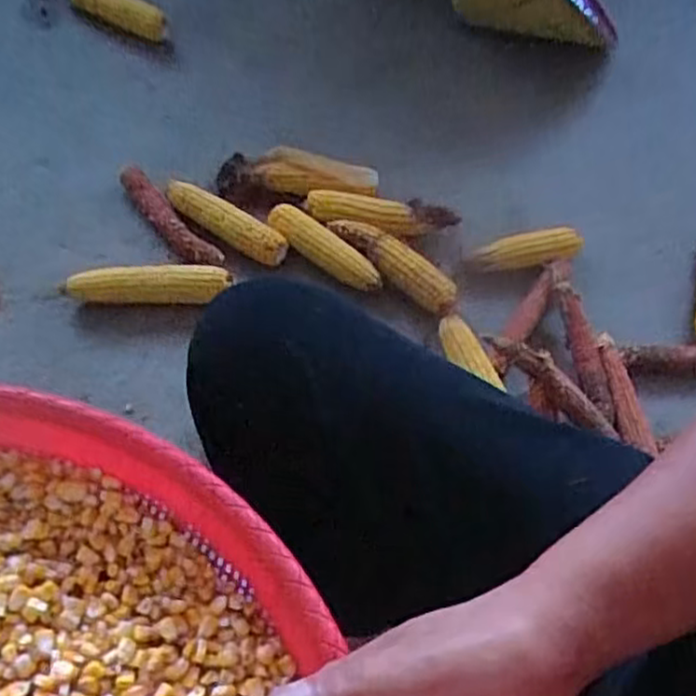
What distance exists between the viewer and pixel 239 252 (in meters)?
0.99

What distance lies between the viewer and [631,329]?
3.723 feet

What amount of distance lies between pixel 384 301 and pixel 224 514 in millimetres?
639

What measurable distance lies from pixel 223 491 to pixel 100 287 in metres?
0.64

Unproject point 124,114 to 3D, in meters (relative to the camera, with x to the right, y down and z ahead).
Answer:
(-0.365, -0.382, 1.188)

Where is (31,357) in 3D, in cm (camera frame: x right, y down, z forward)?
(-40.2, 1.2, 92.2)

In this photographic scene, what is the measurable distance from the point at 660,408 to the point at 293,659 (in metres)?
0.70

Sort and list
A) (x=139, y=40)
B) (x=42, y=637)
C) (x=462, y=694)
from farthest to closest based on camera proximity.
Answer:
(x=139, y=40), (x=42, y=637), (x=462, y=694)

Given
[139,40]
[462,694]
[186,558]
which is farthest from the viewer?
[139,40]

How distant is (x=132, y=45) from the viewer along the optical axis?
123.7 cm

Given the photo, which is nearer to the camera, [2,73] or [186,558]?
[186,558]

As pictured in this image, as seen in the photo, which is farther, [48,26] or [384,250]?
[48,26]

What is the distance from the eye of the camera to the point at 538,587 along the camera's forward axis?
30.4 centimetres

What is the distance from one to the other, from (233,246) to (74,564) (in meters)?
0.65

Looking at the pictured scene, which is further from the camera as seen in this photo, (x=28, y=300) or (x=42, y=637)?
(x=28, y=300)

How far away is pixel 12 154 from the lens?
1084 mm

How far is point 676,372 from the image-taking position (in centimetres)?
94.9

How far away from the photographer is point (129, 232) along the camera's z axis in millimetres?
995

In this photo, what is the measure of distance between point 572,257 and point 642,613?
809mm

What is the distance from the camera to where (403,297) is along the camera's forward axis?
3.203 ft

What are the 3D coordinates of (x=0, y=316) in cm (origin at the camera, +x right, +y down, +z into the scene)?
(-45.6, -4.1, 95.3)

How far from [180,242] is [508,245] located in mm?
449

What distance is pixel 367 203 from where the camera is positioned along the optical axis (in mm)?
1046
